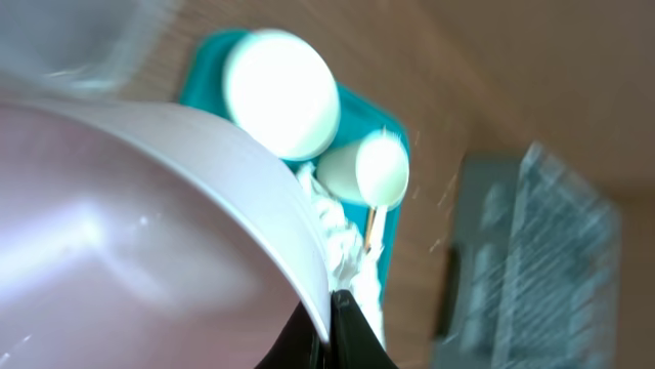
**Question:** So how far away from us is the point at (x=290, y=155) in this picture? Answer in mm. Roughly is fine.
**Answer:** Approximately 333 millimeters

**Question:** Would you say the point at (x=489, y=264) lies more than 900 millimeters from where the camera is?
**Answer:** No

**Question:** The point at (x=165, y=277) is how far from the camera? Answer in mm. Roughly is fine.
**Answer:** Approximately 131 millimeters

